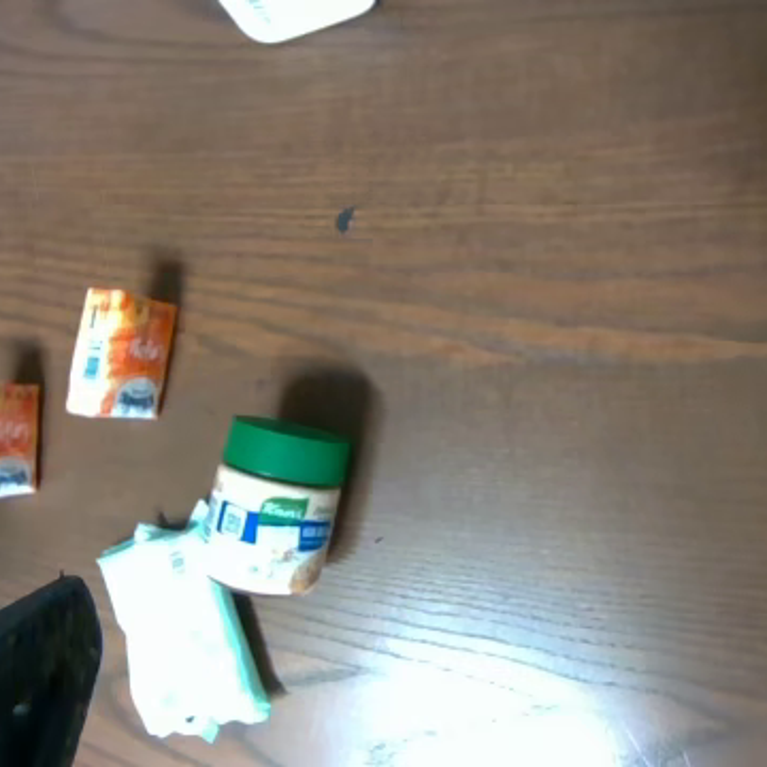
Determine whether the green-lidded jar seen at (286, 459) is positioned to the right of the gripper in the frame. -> No
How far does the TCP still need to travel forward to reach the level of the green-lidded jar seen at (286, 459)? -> It's 22.9 centimetres.
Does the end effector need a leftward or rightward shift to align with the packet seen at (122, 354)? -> Left, no doubt.
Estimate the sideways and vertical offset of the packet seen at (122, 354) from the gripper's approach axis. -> The in-plane displacement from the gripper axis to the packet seen at (122, 354) amounts to 18.5 centimetres to the left and 8.3 centimetres down.
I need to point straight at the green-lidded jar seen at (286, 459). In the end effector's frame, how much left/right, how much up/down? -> Go 7.6 centimetres to the left and 11.0 centimetres down.
